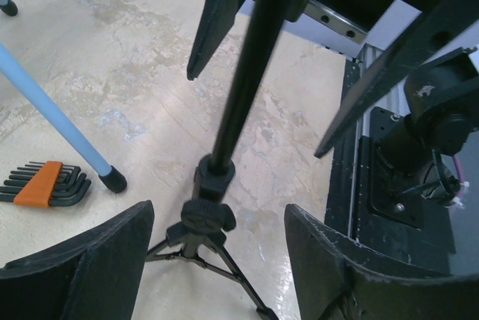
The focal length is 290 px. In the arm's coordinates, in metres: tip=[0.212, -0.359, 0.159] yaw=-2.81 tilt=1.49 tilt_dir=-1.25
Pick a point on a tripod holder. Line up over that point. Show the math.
Tripod holder: at (208, 217)
Going straight down, the gripper lands at: (218, 208)
Error right in the image: about -0.005 m
Error up in the image: about -0.007 m
Image right, in the arm's axes = (cos(yaw), sin(yaw)) = (cos(-2.81), sin(-2.81)) = (-0.946, -0.326)
Image up, in the arm's axes = (-sin(yaw), cos(yaw)) = (0.326, -0.946)
Move = error right * image right + error up * image up = -0.005 * (-0.946, -0.326) + (-0.007) * (0.326, -0.946) = (0.002, 0.008) m
Target = tip + move = (0.212, -0.359) + (0.002, 0.008) = (0.214, -0.351) m
Length of the move = sqrt(0.002^2 + 0.008^2) = 0.008 m
Lined up already (within 0.02 m)? 0.008 < 0.02, so yes
